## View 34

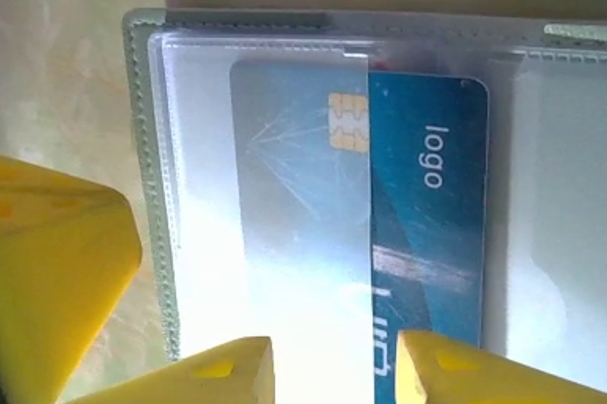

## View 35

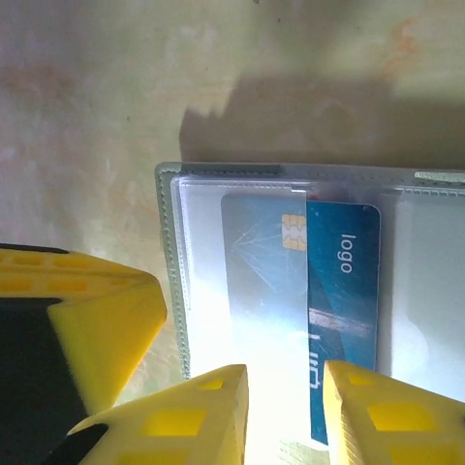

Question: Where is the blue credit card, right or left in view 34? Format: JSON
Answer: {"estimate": "right"}

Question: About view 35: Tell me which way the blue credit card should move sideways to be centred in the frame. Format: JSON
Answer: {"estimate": "left"}

